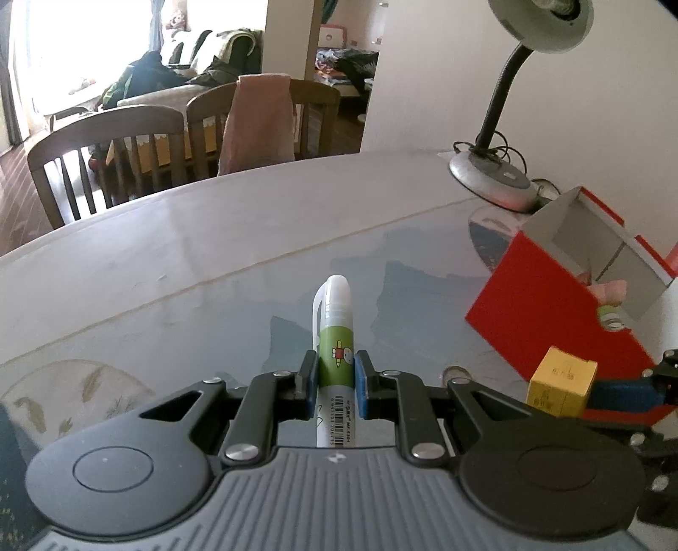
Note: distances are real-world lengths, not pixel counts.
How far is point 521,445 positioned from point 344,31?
16.770ft

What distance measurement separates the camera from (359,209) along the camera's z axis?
0.376 meters

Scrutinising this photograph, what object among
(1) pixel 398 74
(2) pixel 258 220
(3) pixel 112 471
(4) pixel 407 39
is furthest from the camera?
(1) pixel 398 74

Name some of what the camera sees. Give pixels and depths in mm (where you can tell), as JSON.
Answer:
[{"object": "glass table", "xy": [211, 271]}, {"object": "gooseneck desk lamp", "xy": [492, 178], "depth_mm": 451}, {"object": "red box", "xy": [551, 292], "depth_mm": 196}]

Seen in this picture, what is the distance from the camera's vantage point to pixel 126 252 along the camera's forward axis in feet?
0.913

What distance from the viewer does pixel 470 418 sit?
72 millimetres

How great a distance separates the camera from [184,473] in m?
0.051

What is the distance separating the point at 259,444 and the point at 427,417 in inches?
1.66

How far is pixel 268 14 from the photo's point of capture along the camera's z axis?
123.9cm

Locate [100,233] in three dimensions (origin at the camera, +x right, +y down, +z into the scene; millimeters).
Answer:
(-272, -56, 291)

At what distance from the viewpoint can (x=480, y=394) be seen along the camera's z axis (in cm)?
8.7

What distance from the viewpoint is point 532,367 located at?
0.229m

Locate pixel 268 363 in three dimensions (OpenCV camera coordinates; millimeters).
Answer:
(-49, 60, 225)

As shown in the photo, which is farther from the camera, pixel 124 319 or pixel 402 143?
pixel 402 143

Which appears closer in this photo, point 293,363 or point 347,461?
point 347,461

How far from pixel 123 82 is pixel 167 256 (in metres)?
1.827

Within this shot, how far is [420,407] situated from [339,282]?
3.91 inches

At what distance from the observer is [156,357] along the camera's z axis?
0.693 feet
